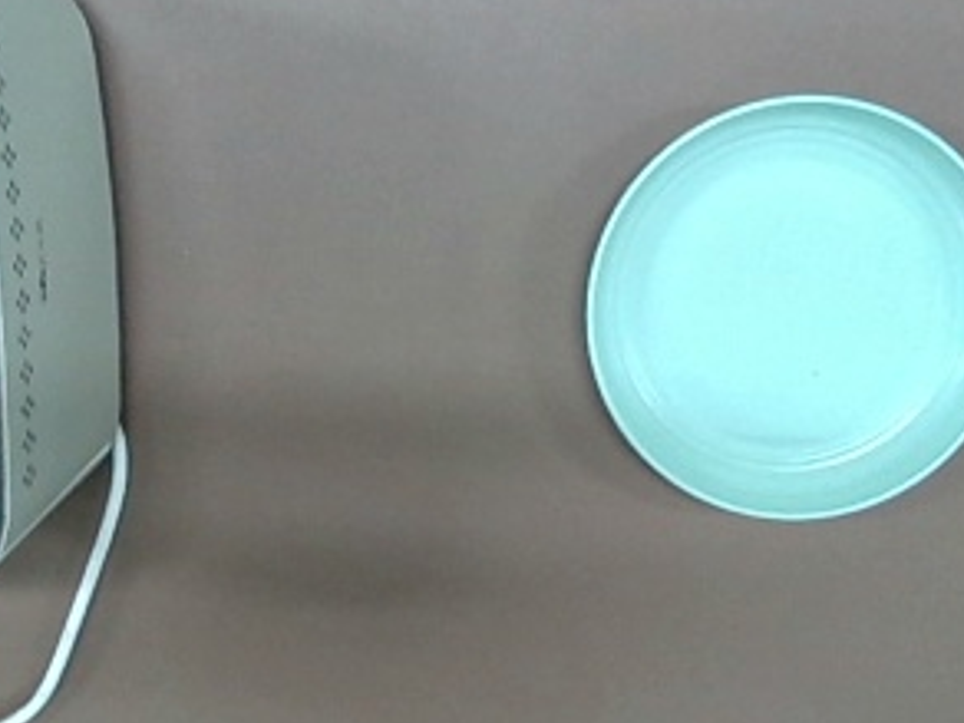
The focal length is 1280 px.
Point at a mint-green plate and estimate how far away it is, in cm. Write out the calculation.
Pixel: (807, 265)
Endpoints: (802, 97), (802, 516)
Apparent size = 516 - 97 = 419 px
Physical size ≈ 19.9 cm
Distance from the camera = focal length × physical size / apparent size = 1280 × 19.9 / 419 = 60.8 cm
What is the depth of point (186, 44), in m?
0.596
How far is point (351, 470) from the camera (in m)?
0.627
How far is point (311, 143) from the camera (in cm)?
60.3
